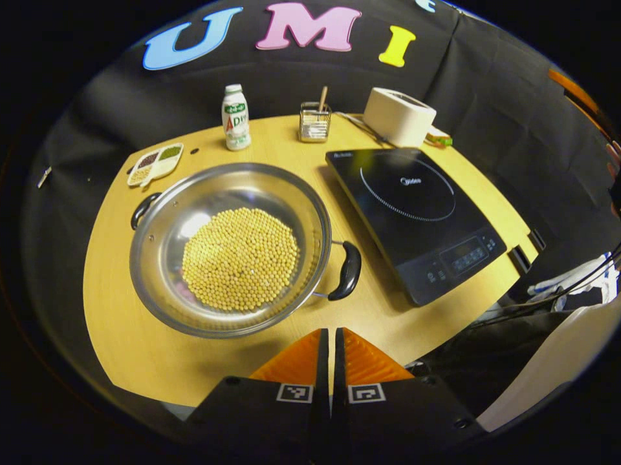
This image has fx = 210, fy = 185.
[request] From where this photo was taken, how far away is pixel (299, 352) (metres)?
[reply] Pixel (299, 352) is at a depth of 0.097 m.
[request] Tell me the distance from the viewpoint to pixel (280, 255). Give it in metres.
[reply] Seen from the camera, pixel (280, 255) lies at a depth of 0.292 m.
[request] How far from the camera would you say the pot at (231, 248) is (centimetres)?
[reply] The pot at (231, 248) has a depth from the camera of 29.3 cm.
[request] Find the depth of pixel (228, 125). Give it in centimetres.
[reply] The distance between the lens and pixel (228, 125) is 40.3 cm.
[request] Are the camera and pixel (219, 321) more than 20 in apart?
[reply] No
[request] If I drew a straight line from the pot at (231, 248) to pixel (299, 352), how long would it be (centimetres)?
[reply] From the pot at (231, 248) to pixel (299, 352) it is 23.0 cm.
